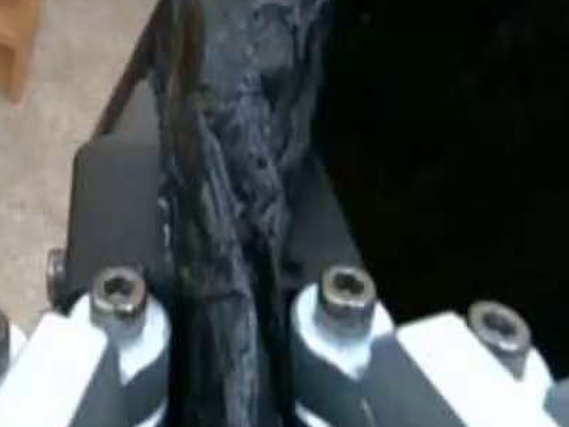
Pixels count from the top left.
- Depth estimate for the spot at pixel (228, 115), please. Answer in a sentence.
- Looking through the camera, the spot at pixel (228, 115) is about 96 mm away.
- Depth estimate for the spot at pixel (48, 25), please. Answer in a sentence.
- Looking through the camera, the spot at pixel (48, 25) is about 892 mm away.
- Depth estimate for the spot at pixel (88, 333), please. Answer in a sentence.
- Looking through the camera, the spot at pixel (88, 333) is about 81 mm away.
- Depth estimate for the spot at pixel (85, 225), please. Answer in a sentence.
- Looking through the camera, the spot at pixel (85, 225) is about 99 mm away.
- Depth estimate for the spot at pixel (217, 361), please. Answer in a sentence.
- Looking through the camera, the spot at pixel (217, 361) is about 90 mm away.
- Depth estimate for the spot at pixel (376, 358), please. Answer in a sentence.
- Looking through the camera, the spot at pixel (376, 358) is about 86 mm away.
